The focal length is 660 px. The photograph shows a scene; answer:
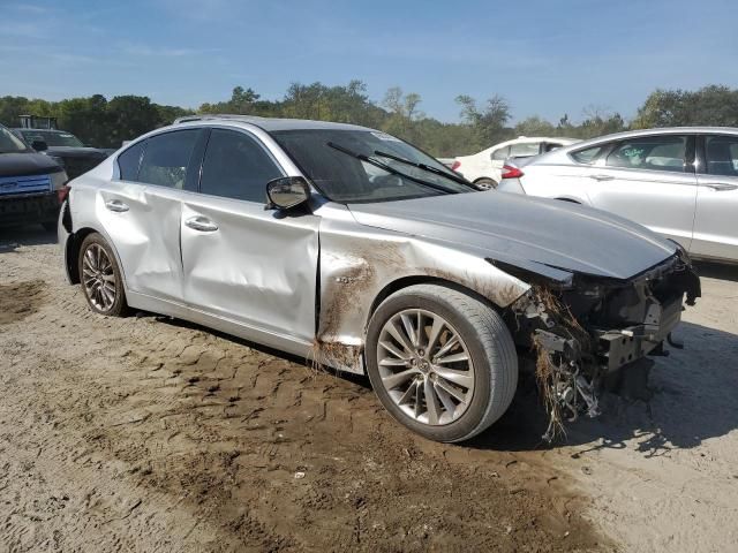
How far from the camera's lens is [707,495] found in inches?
117

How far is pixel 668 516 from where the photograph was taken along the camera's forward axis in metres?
2.81

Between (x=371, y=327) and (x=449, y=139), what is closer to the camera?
(x=371, y=327)

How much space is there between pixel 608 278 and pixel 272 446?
1.84 metres

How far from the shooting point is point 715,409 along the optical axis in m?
3.87

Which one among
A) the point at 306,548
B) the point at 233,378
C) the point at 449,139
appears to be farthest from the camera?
the point at 449,139

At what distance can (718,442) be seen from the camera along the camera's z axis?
137 inches

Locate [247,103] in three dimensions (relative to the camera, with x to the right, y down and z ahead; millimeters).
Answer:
(-6790, -9687, 37000)

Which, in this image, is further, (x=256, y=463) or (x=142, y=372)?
(x=142, y=372)

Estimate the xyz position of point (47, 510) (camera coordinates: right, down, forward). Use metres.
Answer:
(-1.35, 0.99, 2.79)

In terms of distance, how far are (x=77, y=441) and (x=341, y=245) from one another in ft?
5.54

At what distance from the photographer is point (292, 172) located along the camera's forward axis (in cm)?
400

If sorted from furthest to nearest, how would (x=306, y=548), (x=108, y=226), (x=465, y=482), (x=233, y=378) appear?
(x=108, y=226)
(x=233, y=378)
(x=465, y=482)
(x=306, y=548)

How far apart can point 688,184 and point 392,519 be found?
5.70m

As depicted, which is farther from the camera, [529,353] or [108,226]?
[108,226]

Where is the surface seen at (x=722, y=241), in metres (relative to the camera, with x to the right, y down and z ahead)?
(3.62, -0.36, 6.79)

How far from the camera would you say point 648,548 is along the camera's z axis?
2.60 meters

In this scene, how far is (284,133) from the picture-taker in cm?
435

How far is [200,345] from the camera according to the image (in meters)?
4.80

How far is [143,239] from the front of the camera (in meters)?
4.82

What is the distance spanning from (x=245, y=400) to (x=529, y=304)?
179 centimetres

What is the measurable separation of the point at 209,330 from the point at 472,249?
8.58 feet

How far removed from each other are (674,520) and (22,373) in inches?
151
